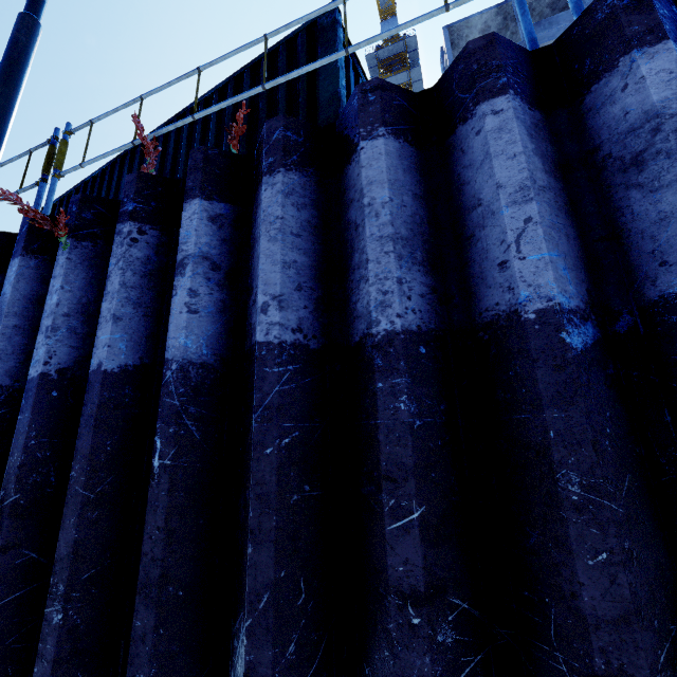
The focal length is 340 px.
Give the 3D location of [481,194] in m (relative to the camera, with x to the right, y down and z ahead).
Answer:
(0.55, -0.55, 1.29)

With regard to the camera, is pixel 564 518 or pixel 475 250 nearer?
pixel 564 518

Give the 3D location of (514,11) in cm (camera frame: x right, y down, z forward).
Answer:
(1082, -2011, 2080)

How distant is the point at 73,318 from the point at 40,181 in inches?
82.2

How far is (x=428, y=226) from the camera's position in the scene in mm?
1423

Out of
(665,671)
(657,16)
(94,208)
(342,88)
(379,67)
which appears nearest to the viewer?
(665,671)

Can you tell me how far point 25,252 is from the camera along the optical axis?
2307 millimetres

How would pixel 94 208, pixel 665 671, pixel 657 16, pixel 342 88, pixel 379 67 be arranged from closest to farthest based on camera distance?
pixel 665 671 → pixel 657 16 → pixel 94 208 → pixel 342 88 → pixel 379 67

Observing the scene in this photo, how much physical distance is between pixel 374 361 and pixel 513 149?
3.06 feet

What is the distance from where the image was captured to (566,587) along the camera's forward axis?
2.94 ft

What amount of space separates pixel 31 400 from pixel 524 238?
2.49 m

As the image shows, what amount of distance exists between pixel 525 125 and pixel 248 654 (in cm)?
211

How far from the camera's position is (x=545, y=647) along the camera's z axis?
926 mm

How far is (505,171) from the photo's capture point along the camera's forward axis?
1235mm

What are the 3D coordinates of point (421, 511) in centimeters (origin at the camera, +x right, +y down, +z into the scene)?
(26, 54, 105)

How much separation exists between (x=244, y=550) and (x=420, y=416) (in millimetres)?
810

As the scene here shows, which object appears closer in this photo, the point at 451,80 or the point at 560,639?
the point at 560,639

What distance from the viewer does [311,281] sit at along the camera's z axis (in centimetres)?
152

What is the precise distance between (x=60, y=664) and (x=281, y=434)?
1.31 meters

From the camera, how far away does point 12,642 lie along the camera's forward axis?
156cm

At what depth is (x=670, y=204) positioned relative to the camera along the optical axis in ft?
3.46

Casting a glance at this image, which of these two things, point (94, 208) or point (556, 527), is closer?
point (556, 527)

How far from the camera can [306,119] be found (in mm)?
3176
